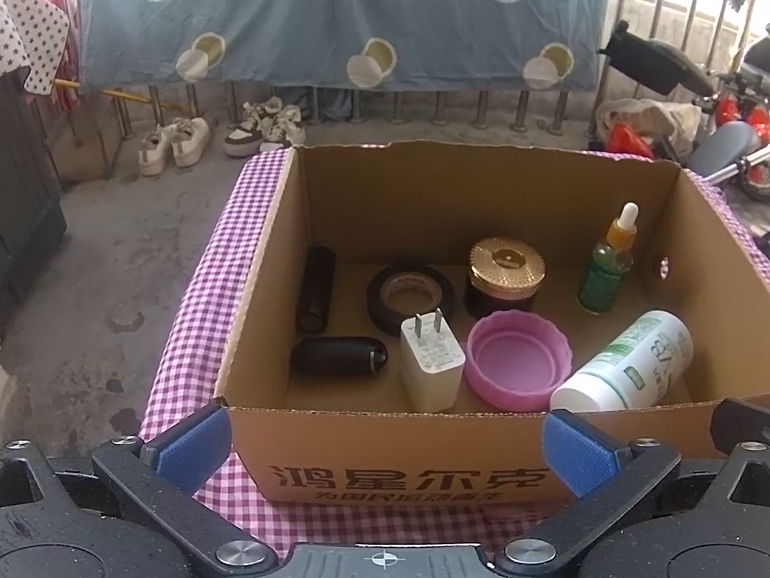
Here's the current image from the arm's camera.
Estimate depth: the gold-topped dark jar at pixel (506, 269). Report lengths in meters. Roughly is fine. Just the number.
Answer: 0.32
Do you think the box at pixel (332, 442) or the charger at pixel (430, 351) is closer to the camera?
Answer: box
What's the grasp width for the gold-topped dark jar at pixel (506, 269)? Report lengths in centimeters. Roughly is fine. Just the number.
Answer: 5
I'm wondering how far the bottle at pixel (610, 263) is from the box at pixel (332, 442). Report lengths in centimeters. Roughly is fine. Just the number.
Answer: 23
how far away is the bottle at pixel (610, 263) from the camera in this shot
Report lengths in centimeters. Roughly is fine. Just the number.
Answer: 32
